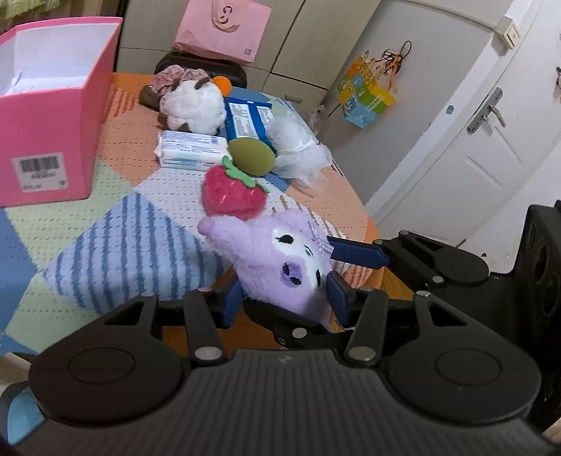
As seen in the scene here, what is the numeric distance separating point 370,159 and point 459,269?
912 mm

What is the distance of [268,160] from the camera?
29.4 centimetres

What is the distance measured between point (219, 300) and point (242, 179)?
15.0 centimetres

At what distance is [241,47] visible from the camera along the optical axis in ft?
2.687

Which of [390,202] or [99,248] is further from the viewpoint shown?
[390,202]

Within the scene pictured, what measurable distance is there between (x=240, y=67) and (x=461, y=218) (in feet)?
4.227

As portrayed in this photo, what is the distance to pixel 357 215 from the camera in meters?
0.345

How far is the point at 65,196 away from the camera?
0.557 feet

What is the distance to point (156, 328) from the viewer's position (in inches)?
2.92

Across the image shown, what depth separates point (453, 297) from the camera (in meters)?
0.124

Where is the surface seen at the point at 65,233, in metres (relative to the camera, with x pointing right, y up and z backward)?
(-0.179, -0.014, -0.159)

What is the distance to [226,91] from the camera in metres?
0.385

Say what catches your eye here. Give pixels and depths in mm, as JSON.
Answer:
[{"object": "patchwork blanket", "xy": [116, 246], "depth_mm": 177}, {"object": "purple plush", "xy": [281, 260], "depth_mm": 137}, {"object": "strawberry", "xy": [233, 191], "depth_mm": 230}]

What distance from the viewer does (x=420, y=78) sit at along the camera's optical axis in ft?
2.469

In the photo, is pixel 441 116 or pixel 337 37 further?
pixel 337 37

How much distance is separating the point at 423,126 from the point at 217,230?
861 millimetres

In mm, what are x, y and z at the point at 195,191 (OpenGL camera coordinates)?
(-89, 25, -253)

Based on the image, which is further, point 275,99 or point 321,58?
point 321,58
